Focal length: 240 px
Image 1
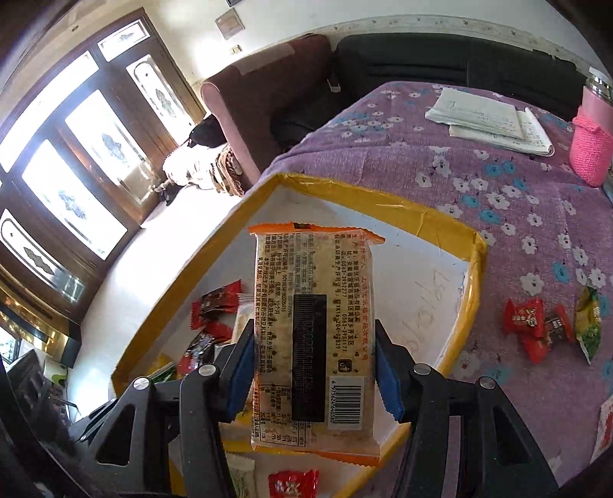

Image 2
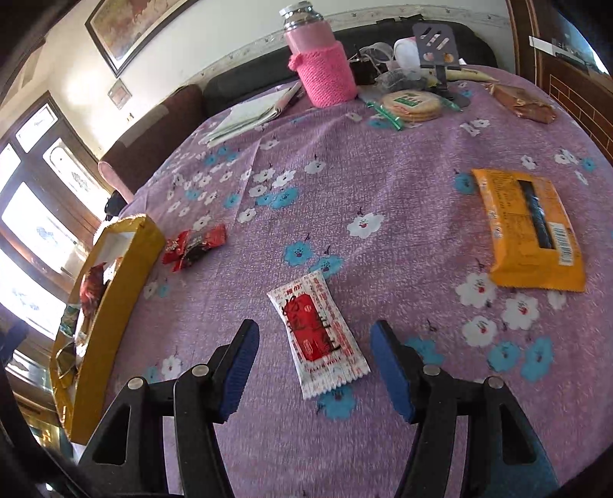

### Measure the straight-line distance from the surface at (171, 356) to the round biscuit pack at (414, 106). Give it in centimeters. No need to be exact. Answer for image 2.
36

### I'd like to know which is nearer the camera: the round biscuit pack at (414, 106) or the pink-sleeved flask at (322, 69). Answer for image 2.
round biscuit pack

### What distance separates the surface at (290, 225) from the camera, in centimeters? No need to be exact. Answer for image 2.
19

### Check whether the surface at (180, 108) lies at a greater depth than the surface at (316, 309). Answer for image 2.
yes

